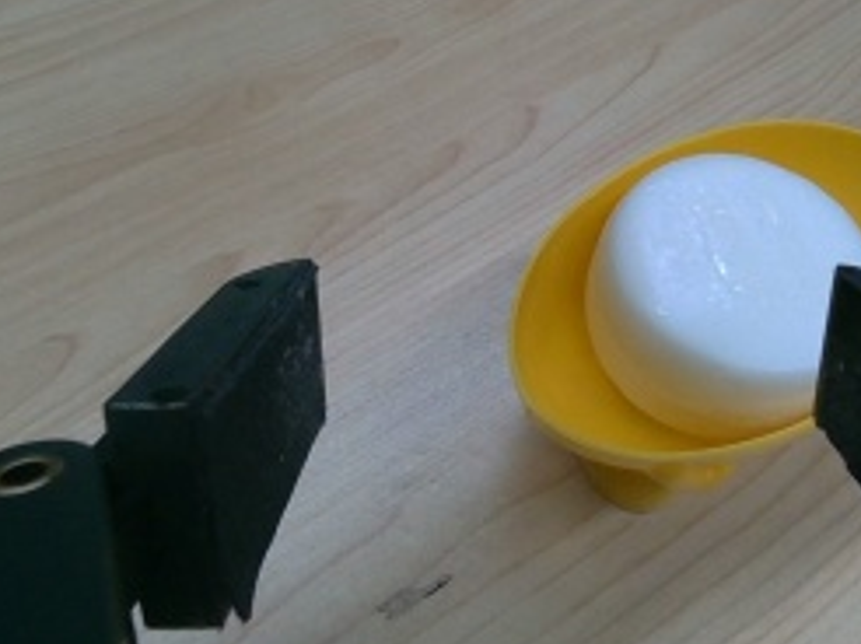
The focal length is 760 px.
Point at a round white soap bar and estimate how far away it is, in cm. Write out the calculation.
Position in the image: (726, 243)
Opposite edges: (657, 419), (779, 170)
Apparent size = √((779 - 657)² + (419 - 170)²) = 277 px
Actual size ≈ 6.7 cm
Distance = focal length · actual size / apparent size = 760 · 6.7 / 277 = 18.4 cm
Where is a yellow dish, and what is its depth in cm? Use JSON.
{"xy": [642, 460], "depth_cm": 14.9}
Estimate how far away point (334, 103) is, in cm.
27.1
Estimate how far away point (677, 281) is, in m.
0.163
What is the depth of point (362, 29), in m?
0.294
